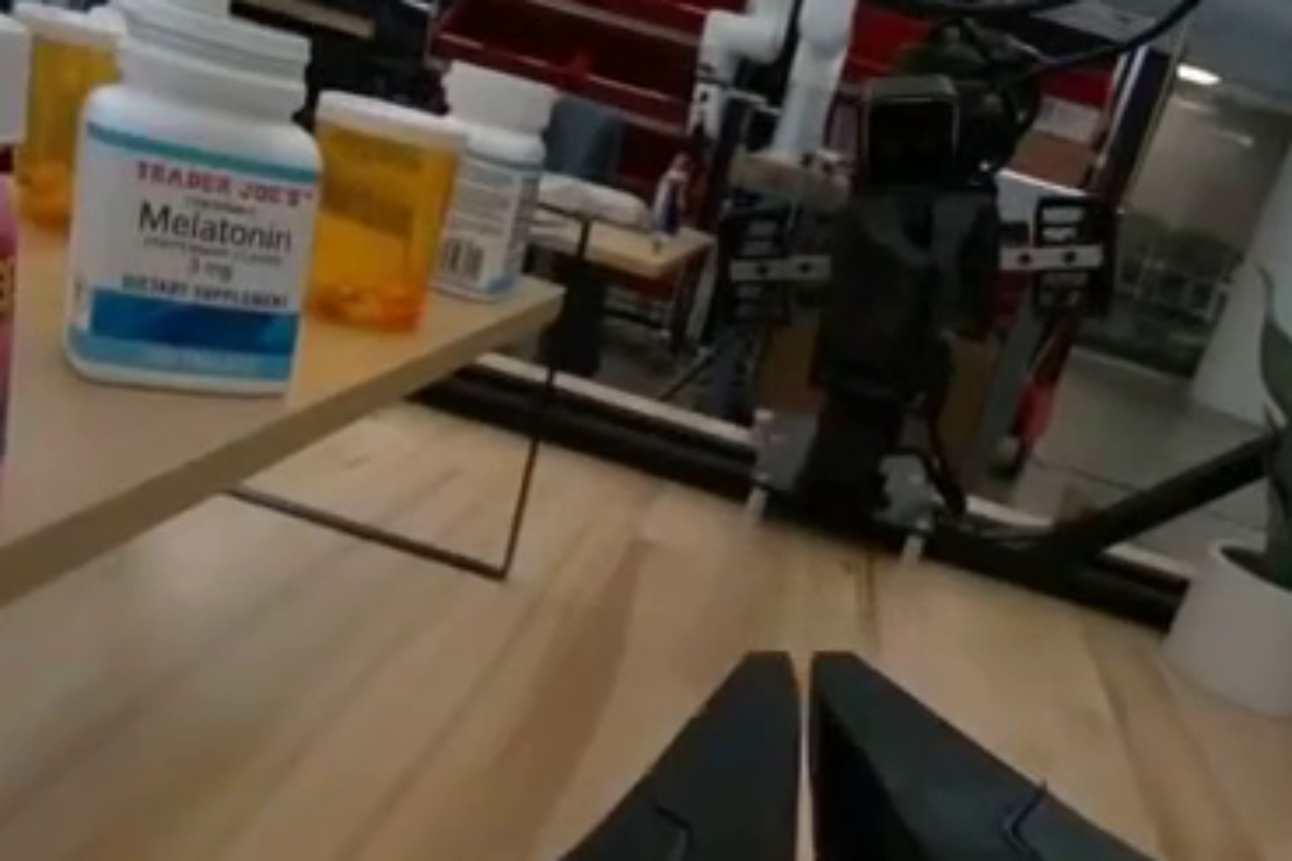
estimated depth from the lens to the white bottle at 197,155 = 0.239 m
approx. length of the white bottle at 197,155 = 0.079 m
